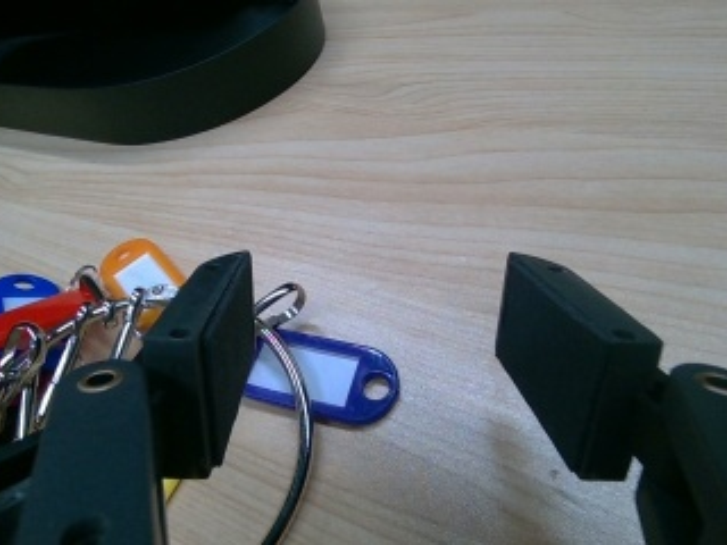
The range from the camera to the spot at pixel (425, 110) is 21 cm.
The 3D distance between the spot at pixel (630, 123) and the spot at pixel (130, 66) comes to 27 cm.
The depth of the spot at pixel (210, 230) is 18 cm.
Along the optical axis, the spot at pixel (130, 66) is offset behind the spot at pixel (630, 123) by 10 cm.
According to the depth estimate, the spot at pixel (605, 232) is 15 cm from the camera.
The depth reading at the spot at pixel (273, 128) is 22 cm.
